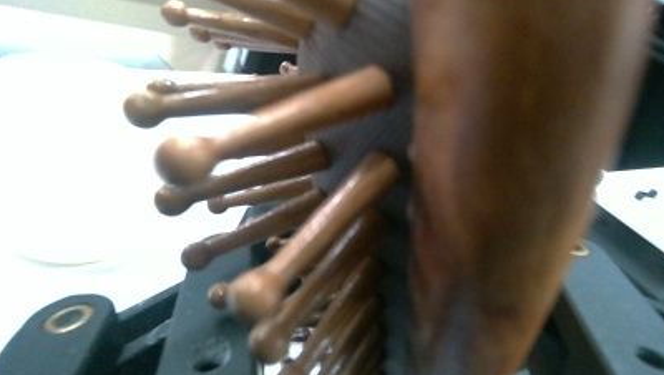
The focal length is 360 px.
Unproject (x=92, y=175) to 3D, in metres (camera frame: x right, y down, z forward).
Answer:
(-0.192, -0.010, 0.287)

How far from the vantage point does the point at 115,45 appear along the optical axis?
142.0cm

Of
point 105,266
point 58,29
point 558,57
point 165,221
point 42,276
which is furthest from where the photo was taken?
point 58,29

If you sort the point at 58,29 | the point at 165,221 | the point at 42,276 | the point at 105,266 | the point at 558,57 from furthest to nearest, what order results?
the point at 58,29
the point at 165,221
the point at 105,266
the point at 42,276
the point at 558,57

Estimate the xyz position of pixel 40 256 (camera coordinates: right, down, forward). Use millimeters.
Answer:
(-169, 40, 209)

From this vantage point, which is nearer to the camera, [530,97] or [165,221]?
[530,97]

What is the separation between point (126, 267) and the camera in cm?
23.7

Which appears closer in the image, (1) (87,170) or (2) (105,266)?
(2) (105,266)

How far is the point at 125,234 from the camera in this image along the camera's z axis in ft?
0.776

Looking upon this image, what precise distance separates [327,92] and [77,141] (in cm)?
33.7

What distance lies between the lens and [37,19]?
121.9 centimetres

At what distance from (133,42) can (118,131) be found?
137.7cm

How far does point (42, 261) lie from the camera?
0.216 metres

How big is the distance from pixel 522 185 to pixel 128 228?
0.835ft

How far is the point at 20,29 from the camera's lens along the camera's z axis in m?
1.209

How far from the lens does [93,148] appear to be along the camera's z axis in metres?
0.312

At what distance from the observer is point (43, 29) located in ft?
4.090

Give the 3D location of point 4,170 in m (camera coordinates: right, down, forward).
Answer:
(-0.233, -0.012, 0.255)

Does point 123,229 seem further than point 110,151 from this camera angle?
No

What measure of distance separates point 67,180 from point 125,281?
10.5 cm

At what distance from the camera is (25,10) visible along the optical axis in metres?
1.187

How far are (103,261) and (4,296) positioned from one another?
4.9cm

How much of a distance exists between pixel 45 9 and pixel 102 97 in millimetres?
1226
